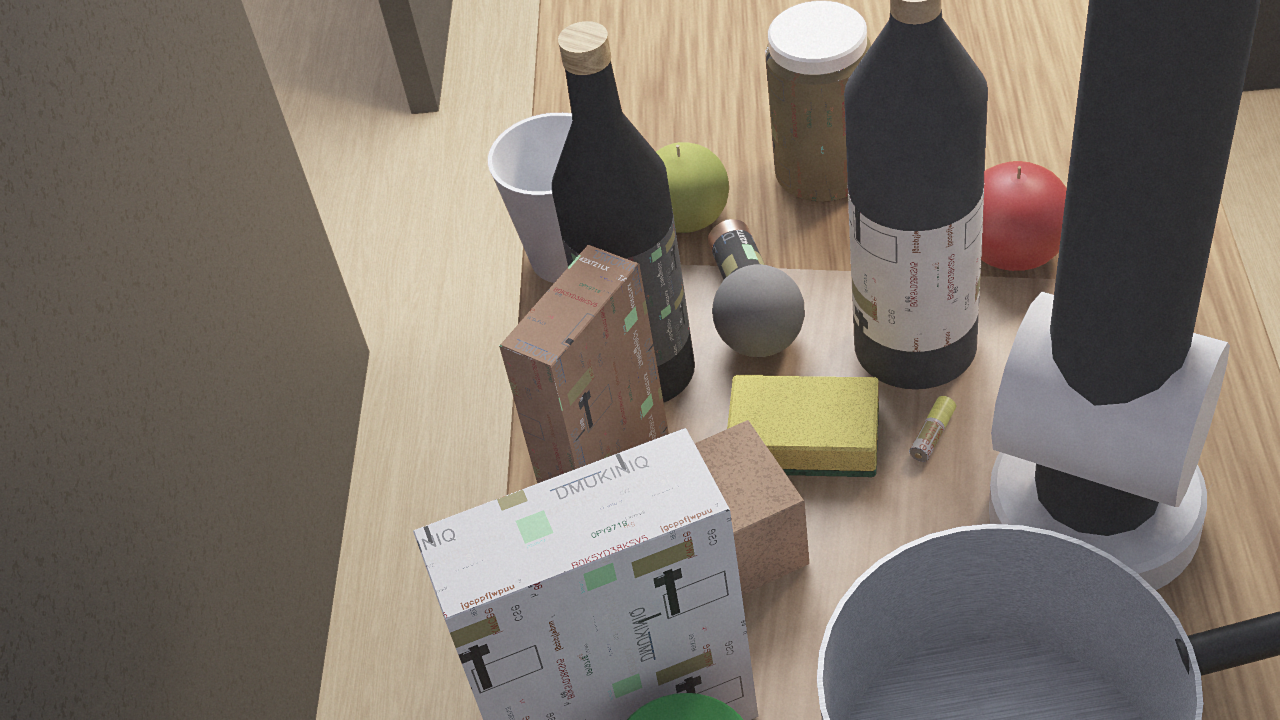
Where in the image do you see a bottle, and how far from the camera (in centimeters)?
(916,199), 103.0 centimeters

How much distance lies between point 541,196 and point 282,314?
661 millimetres

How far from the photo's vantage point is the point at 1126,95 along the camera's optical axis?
79.7 centimetres

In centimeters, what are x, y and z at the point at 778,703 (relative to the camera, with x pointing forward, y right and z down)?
(101.2, 8.5, 21.1)

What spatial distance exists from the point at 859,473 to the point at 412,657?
836mm

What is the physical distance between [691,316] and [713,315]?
0.188ft

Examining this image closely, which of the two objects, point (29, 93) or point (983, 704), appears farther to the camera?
point (29, 93)

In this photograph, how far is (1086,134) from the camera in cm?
83.5

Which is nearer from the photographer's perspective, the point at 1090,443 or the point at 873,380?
the point at 1090,443

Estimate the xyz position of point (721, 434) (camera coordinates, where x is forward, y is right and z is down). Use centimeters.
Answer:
(106.9, 5.3, 4.8)

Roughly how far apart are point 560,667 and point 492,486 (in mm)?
1068

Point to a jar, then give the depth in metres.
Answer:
[812, 95], 1.217 metres

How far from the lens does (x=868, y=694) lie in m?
1.00

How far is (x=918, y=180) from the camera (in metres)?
1.02

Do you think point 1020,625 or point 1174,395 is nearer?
point 1174,395

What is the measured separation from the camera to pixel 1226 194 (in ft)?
6.97

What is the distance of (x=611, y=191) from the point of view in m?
1.04

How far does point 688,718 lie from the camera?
905 mm

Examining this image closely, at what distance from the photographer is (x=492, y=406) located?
6.681 ft
